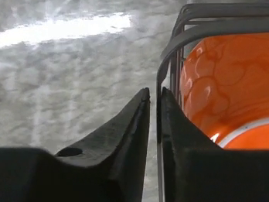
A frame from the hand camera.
- the orange mug near (252,85) fingertip range: 50 millimetres
